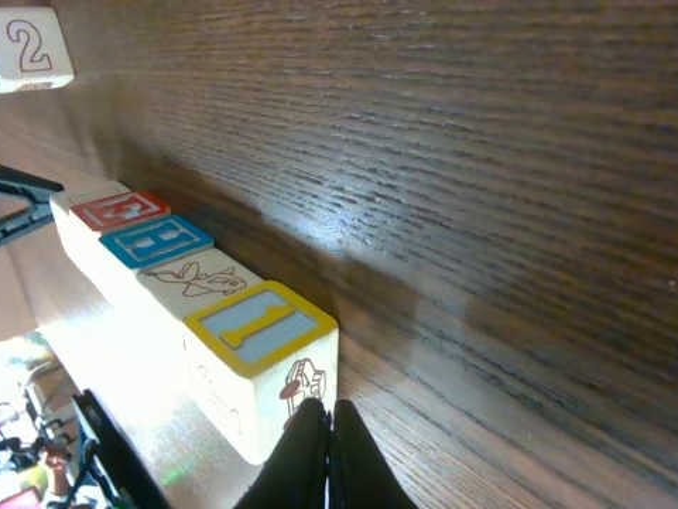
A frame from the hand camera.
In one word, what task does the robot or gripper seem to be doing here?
Arranging
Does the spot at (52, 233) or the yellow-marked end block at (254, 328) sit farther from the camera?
The spot at (52, 233).
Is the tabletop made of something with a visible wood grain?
Yes, the dark brown tabletop shows a clear wood grain.
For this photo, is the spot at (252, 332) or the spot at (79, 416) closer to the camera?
The spot at (252, 332).
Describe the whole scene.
Several toy blocks with printed letters, numbers and pictures sit on a dark wood-grain table, most of them lined up in a row and one off by itself near the top left corner. The dark tips of a gripper show at the bottom edge, and another dark tool reaches in from the left. Past the table's edge at the lower left, there is a cluttered area.
